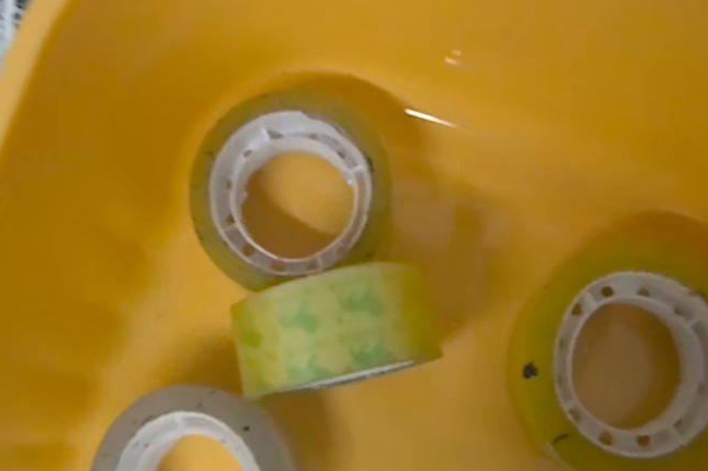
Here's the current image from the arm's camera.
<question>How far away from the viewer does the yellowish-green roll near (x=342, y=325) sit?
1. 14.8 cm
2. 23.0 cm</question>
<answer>1. 14.8 cm</answer>
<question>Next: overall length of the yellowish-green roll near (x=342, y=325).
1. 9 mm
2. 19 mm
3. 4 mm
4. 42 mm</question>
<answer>4. 42 mm</answer>
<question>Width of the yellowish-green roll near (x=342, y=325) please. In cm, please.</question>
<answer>2.1 cm</answer>
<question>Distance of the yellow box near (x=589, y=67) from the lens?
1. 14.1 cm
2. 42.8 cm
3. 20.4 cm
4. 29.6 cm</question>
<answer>1. 14.1 cm</answer>
